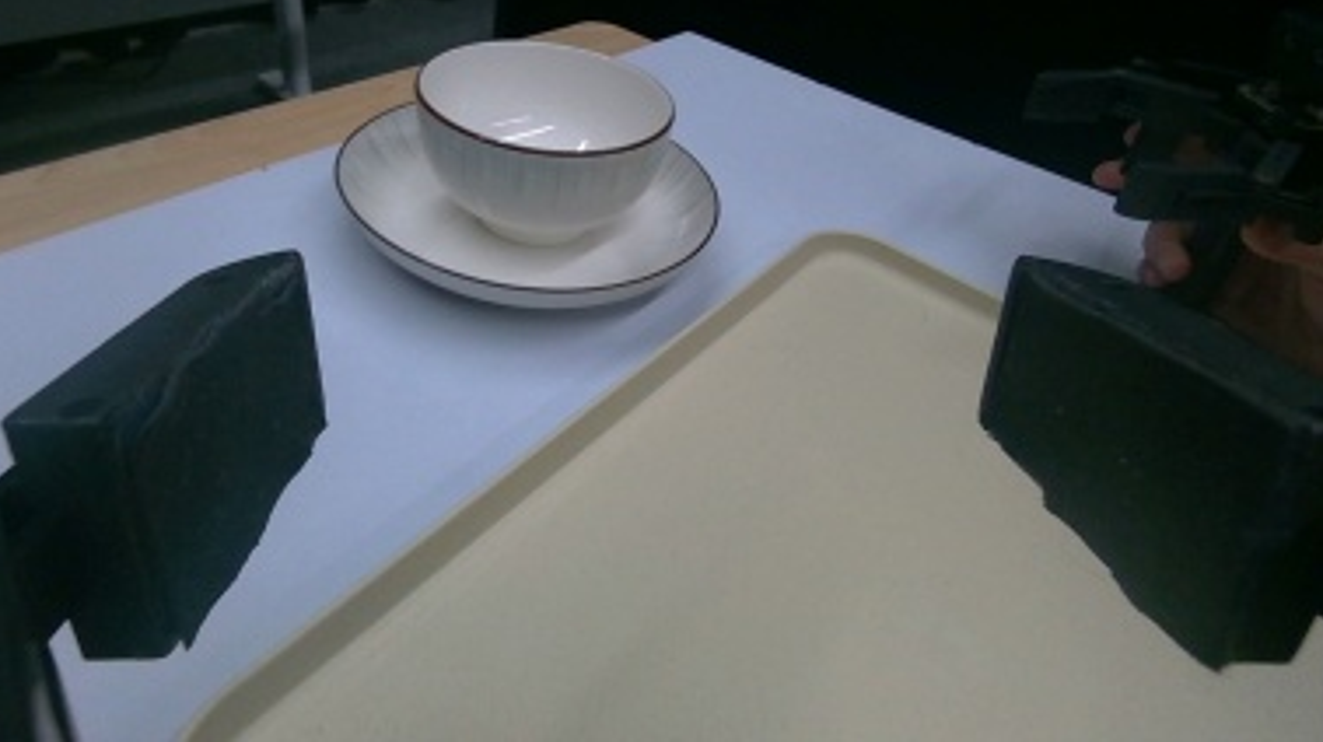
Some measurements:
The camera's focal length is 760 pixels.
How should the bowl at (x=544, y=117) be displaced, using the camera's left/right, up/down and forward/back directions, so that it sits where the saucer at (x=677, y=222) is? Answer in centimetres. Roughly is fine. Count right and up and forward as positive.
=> [7, -5, -1]
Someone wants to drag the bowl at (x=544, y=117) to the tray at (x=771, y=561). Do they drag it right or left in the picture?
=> right
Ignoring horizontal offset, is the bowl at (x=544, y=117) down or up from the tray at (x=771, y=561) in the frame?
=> up
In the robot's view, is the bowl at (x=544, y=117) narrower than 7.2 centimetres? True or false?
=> false
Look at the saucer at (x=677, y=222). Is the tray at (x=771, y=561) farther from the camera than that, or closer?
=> closer
